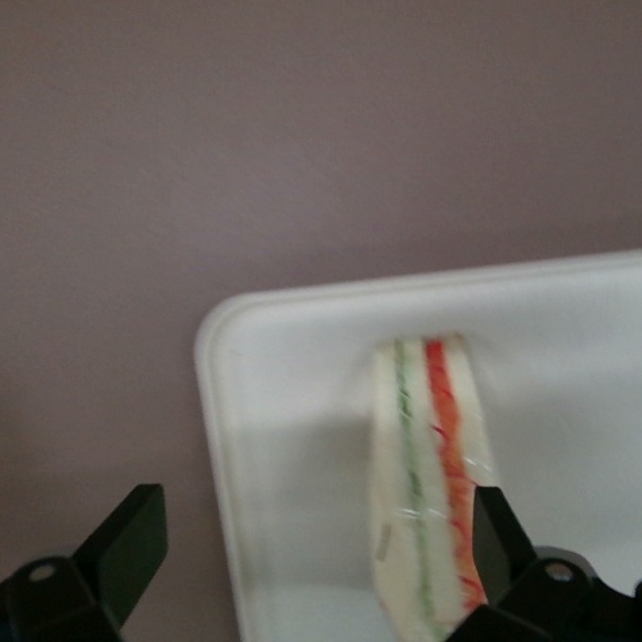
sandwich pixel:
(x=430, y=480)
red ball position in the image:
red ball not visible
